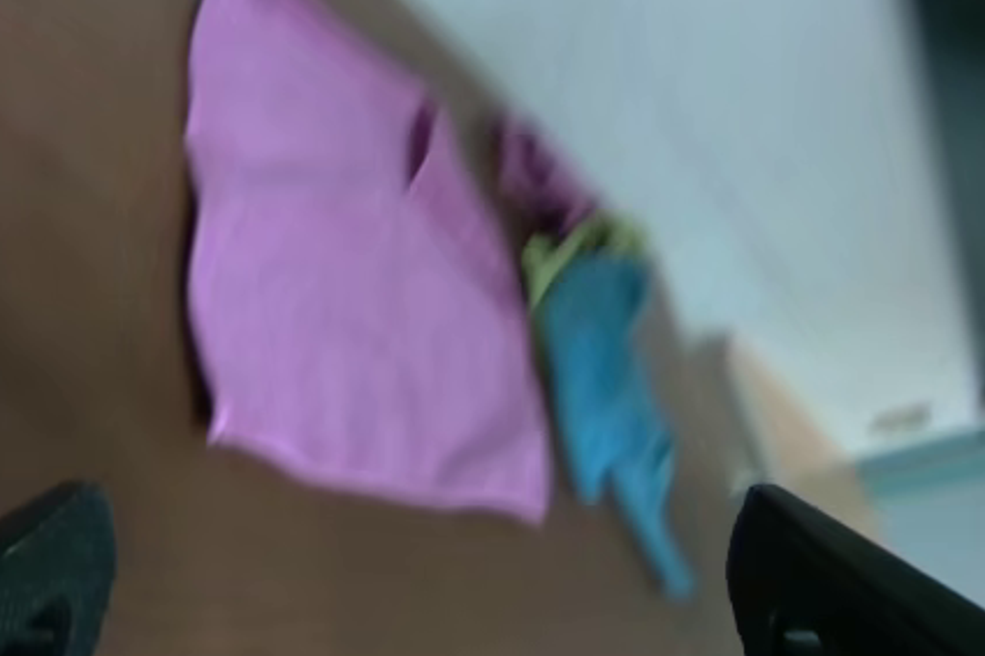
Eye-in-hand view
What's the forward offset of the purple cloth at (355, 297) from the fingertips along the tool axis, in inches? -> Around 10.4 in forward.
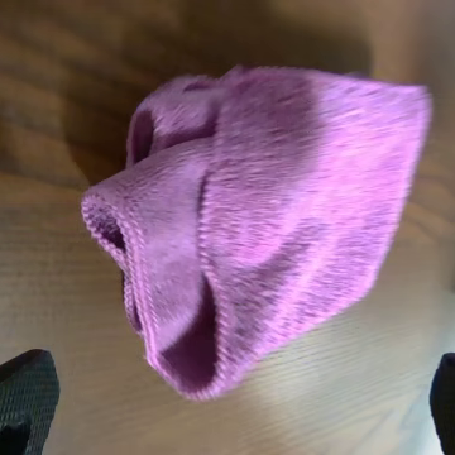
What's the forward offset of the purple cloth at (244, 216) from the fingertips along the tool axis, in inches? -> Around 2.0 in forward.
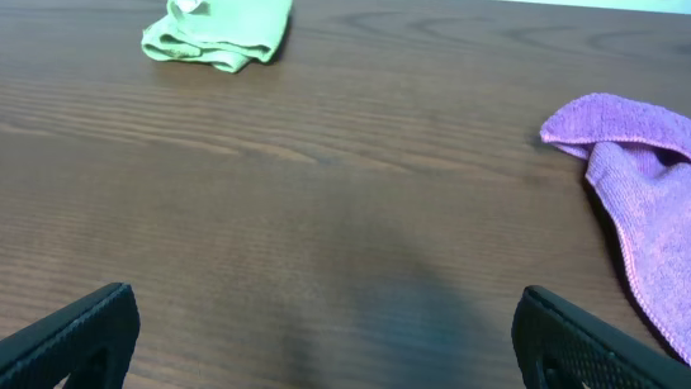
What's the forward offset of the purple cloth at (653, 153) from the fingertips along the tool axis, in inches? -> Around 8.9 in forward.
